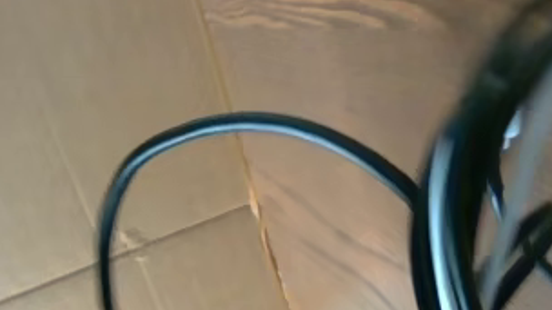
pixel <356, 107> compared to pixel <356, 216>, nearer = pixel <356, 107>
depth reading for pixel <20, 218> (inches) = 28.9
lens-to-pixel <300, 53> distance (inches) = 19.1
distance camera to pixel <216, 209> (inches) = 32.3
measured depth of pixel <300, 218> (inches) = 25.8
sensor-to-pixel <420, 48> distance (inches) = 12.6
